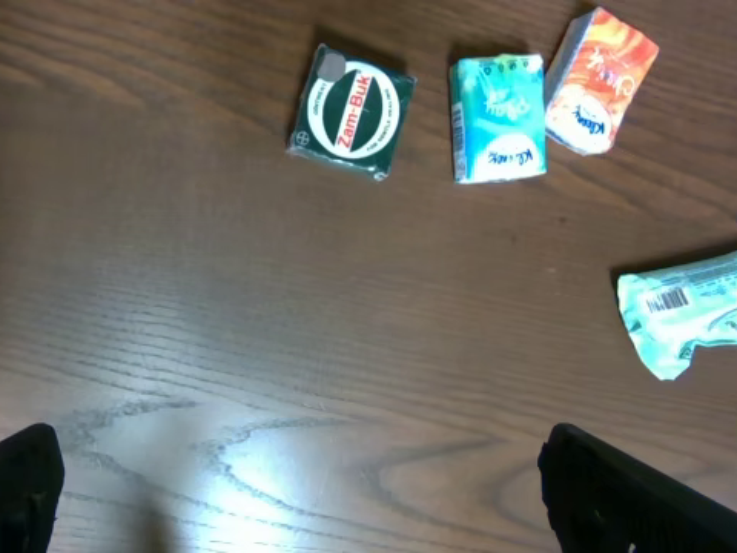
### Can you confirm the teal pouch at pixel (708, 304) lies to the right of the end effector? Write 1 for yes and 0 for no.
1

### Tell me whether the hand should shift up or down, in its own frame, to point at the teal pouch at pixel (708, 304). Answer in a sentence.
To aim directly at the teal pouch at pixel (708, 304), the end effector must shift, in its own frame, down.

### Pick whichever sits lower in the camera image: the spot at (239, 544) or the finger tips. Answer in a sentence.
In the camera image, the spot at (239, 544) appears lower than the finger tips.

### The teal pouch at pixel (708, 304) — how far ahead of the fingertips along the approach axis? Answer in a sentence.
Only counting the approach direction, the teal pouch at pixel (708, 304) is forward of the fingertip plane by 229 millimetres.

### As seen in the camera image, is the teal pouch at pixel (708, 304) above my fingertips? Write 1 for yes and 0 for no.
1.

